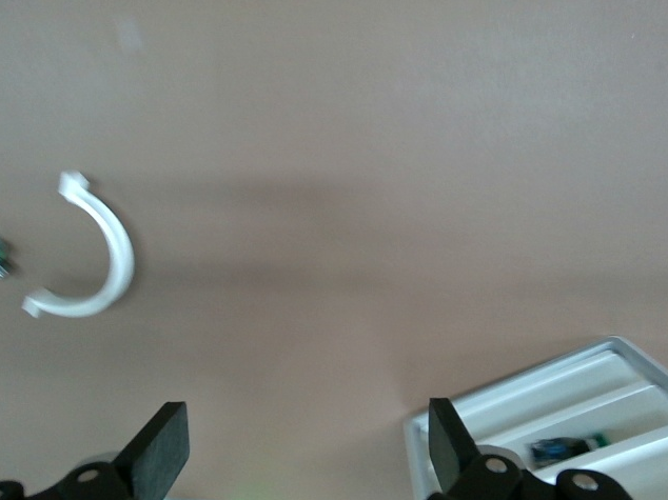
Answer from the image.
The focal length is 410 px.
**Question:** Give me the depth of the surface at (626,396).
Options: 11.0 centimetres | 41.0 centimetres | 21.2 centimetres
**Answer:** 41.0 centimetres

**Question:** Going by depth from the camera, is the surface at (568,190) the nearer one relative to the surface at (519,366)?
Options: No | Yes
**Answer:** Yes

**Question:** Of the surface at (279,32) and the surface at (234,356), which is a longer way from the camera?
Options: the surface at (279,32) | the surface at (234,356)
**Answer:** the surface at (234,356)

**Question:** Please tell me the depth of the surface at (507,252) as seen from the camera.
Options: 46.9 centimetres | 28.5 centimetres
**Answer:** 46.9 centimetres

